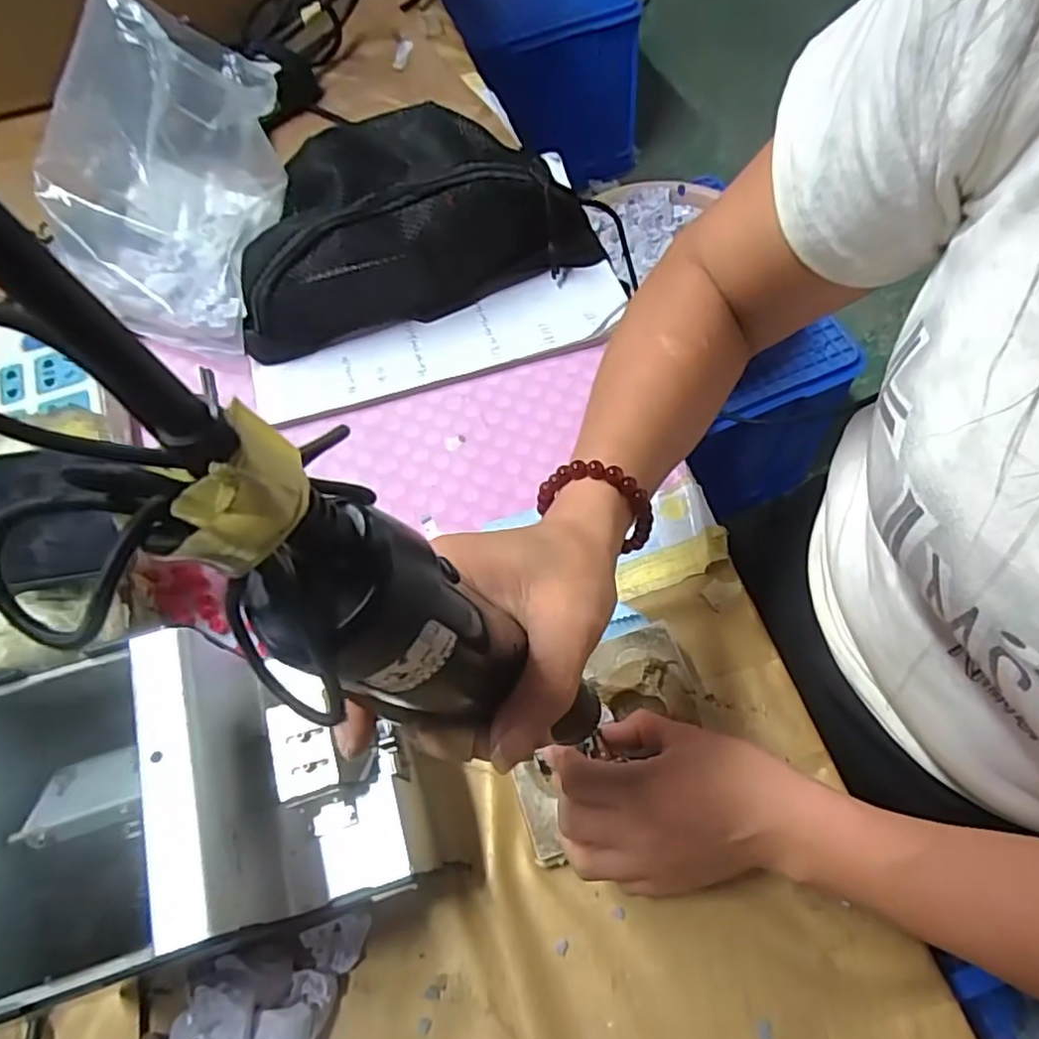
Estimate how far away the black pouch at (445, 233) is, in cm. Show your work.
Edge pixels: (243, 339), (599, 238)
True size ≈ 28.1 cm
Size in pixels = √((599 − 243)² + (339 − 238)²) = 370 px
Focal length ≈ 650 px
Distance = focal length × true size / size in pixels = 650 × 28.1 / 370 = 49.4 cm
